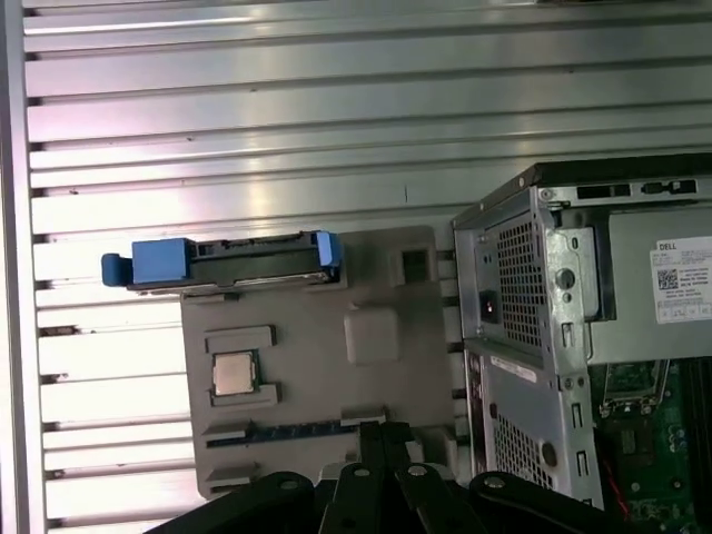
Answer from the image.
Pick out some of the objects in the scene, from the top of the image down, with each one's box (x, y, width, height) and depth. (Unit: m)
1. silver desktop computer case: [453, 155, 259, 352], 0.209 m
2. green circuit board: [591, 363, 112, 171], 0.360 m

